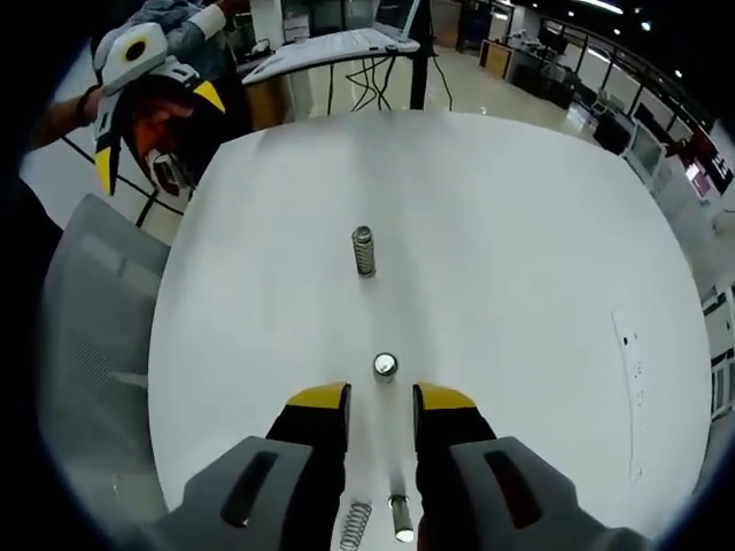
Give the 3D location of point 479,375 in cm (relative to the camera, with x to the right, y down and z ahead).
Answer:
(8.4, 7.9, 17.7)

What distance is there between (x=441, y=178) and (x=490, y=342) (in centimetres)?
20.6

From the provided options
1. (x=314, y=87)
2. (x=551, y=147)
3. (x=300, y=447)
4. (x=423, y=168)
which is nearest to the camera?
(x=300, y=447)

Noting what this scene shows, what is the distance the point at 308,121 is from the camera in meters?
0.37

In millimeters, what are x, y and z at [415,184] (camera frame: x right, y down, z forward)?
(46, -117, 277)

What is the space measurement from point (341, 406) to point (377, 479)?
0.379ft

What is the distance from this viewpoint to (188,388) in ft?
0.55

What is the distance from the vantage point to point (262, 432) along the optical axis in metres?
0.16

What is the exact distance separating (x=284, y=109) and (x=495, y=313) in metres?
2.30

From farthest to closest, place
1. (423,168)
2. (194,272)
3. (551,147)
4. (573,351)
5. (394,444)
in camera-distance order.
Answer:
1. (551,147)
2. (423,168)
3. (194,272)
4. (573,351)
5. (394,444)

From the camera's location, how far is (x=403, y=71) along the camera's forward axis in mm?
2404

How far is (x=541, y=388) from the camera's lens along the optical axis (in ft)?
0.55

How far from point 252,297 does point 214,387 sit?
9.6cm

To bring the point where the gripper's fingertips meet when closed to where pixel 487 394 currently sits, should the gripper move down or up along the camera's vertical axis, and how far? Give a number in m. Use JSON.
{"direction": "down", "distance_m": 0.032}

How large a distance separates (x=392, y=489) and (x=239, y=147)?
0.53m

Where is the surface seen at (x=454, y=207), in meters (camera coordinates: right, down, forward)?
(0.088, -0.084, 0.259)

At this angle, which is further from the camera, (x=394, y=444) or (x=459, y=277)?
(x=459, y=277)

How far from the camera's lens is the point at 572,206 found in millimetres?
272

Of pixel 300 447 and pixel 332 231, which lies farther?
pixel 332 231

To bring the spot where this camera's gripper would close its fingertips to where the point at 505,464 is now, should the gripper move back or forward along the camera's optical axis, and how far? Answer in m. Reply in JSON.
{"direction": "back", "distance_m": 0.081}

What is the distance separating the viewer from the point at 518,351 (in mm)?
184

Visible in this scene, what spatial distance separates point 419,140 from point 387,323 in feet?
0.94

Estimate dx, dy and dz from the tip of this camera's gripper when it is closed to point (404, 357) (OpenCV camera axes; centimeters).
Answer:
(1.8, 0.0, 6.1)

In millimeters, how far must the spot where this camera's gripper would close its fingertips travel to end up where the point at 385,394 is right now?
55

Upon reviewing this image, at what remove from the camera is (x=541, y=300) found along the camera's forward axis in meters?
0.21

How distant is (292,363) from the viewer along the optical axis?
0.18m

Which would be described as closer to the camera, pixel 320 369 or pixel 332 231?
pixel 320 369
